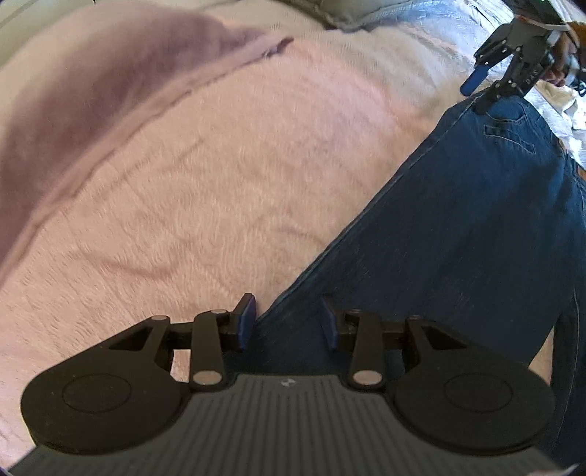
Point column 450, row 131 — depth? Report lengths in millimetres. Leave out the unit. -> 225
Work out which of point column 500, row 182 and point column 267, row 233 is closer to the camera. -> point column 267, row 233
Depth estimate for point column 382, row 240, please. Report lengths in millimetres. Leave out the unit. -> 166
If you measured from the camera, would point column 508, row 209 or point column 410, row 346 be closer? -> point column 410, row 346
What's the 3D distance point column 267, row 233 to point column 500, row 182? Report lengths in millimetres. Leave out the unit. -> 229
At what distance from the camera does point column 206, row 372 appear? Report lengths in millimetres. Leave out the unit. -> 62
How far apart, point to point, are point column 450, row 131 and point column 206, row 372? Report lengths in millimetres. Leave out the unit. -> 283
